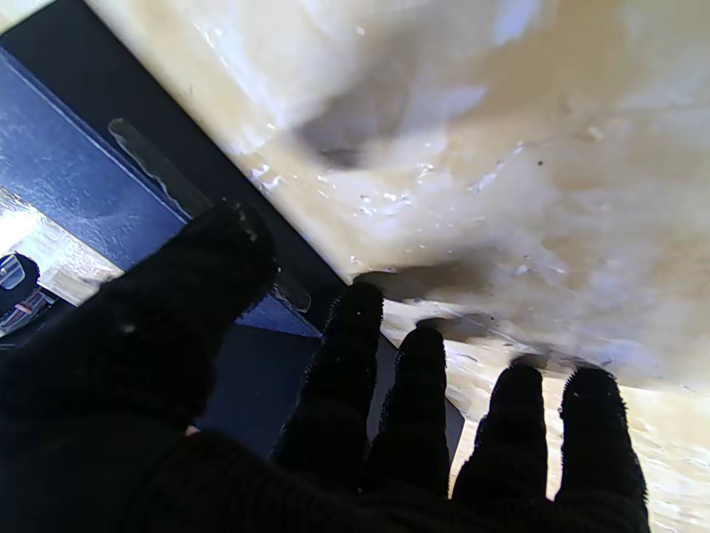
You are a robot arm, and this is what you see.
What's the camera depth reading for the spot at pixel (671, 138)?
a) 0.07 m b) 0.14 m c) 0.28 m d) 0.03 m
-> a)
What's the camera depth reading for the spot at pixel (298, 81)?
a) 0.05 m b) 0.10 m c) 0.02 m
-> b)
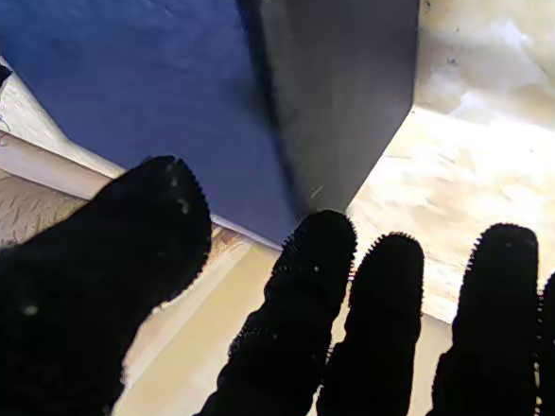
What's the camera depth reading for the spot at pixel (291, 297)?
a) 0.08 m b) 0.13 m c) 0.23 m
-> b)
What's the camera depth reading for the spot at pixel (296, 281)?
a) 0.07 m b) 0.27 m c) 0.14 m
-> c)
